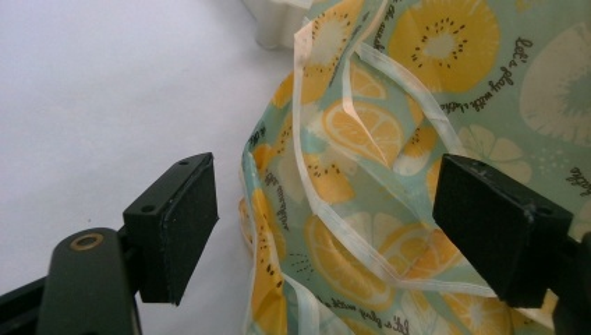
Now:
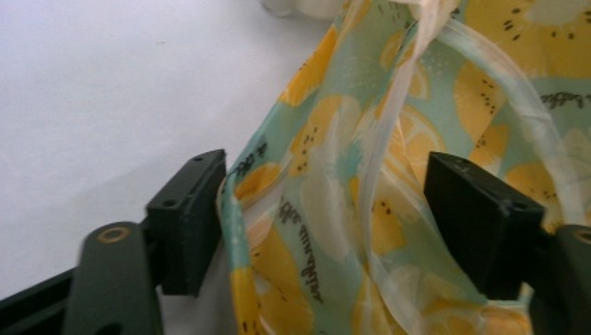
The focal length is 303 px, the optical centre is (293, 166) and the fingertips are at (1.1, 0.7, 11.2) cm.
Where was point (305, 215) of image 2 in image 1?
[281, 179]
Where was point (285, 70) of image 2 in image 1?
[270, 87]
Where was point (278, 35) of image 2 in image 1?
[266, 63]
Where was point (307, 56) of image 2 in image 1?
[287, 77]
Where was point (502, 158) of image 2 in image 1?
[431, 151]
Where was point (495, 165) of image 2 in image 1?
[425, 156]
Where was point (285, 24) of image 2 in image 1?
[272, 55]
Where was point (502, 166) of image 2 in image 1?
[431, 157]
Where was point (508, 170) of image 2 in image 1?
[432, 160]
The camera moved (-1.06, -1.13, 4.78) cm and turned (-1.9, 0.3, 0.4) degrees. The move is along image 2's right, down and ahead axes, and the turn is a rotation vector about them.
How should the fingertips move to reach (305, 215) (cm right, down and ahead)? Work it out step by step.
Same point in image 1: (281, 179)
Lens distortion: small
Corrected for the turn = (281, 179) rotated by (1.9, -0.3, -0.4) degrees = (279, 169)
Shift in y = 169 - 215 = -46 px
Pixels from centre = 169 - 166 = 3 px
Depth = (focal length * move down - pixels from centre * move ahead) / shift = (303 * (-1.13) - 3 * 4.78) / (-46) = (-342.39 - 14.34) / (-46) = -356.73 / (-46) = 7.8 cm
Right of the camera = (x - centre x) * depth / focal length = (305 - 293) * 7.8 / 303 = 0.3 cm
Down from the camera = (y - centre y) * depth / focal length = (215 - 166) * 7.8 / 303 = 1.3 cm
Offset = (right, down, depth) - fingertips = (0.3, 1.3, 7.8) - (1.1, 0.7, 11.2) = (-0.8, 0.6, -3.4) cm
Between the fingers? maybe
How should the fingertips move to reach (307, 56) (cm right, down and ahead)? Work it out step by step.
Same point in image 1: (287, 77)
Lens distortion: small
Corrected for the turn = (287, 77) rotated by (1.9, -0.3, -0.4) degrees = (285, 66)
Shift in x = 285 - 307 = -22 px
Pixels from centre = 285 - 293 = -8 px
Depth = (focal length * move right - pixels from centre * move ahead) / shift = (303 * (-1.06) - (-8) * 4.78) / (-22) = (-321.18 - (-38.24)) / (-22) = -282.94 / (-22) = 12.9 cm
Right of the camera = (x - centre x) * depth / focal length = (307 - 293) * 12.9 / 303 = 0.6 cm
Down from the camera = (y - centre y) * depth / focal length = (56 - 166) * 12.9 / 303 = -4.7 cm
Offset = (right, down, depth) - fingertips = (0.6, -4.7, 12.9) - (1.1, 0.7, 11.2) = (-0.5, -5.4, 1.7) cm
Between the fingers? no
